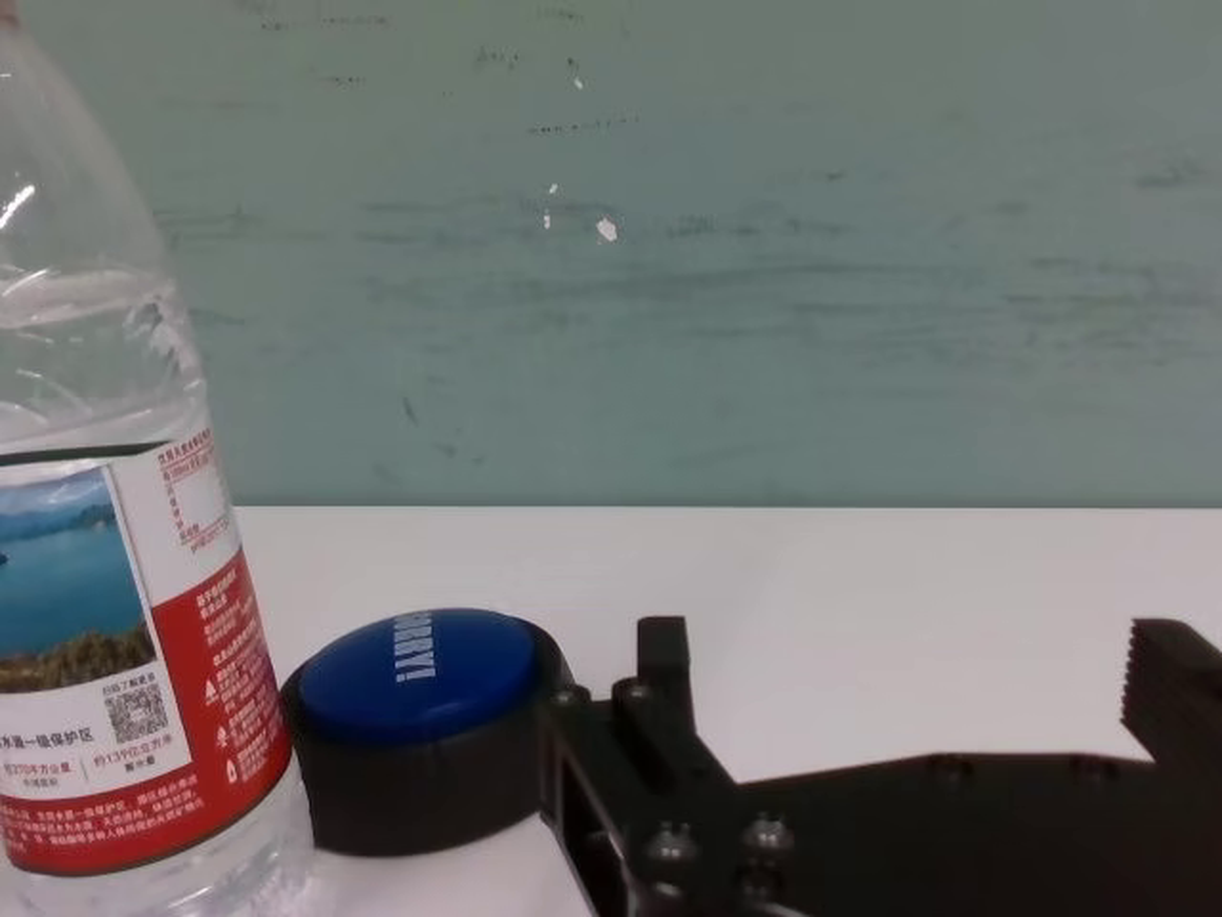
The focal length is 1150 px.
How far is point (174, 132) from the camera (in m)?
0.525
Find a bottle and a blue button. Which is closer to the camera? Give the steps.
Bottle: at (155, 797), depth ≈ 23.9 cm
Blue button: at (422, 677), depth ≈ 30.4 cm
Compare the depths: 23.9 < 30.4
Answer: bottle
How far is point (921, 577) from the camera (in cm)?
42.5
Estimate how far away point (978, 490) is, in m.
0.481
